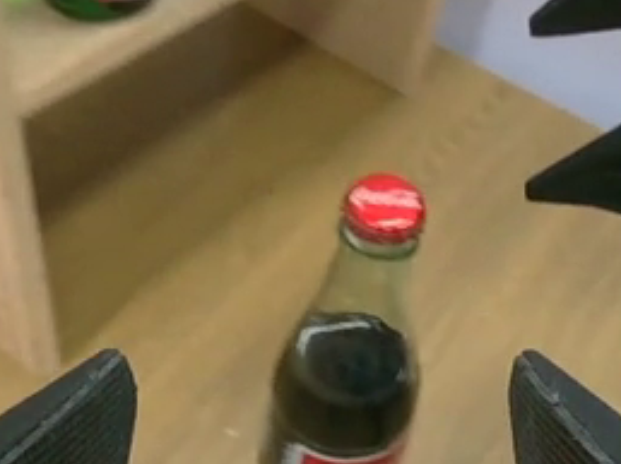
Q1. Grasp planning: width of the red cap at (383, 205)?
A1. About 2.6 cm

